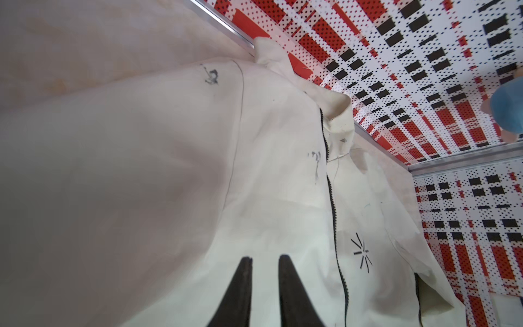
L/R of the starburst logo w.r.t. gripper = Right
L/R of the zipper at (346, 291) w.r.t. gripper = Right
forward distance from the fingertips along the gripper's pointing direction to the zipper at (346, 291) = 75 millimeters
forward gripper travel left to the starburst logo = 135 millimeters
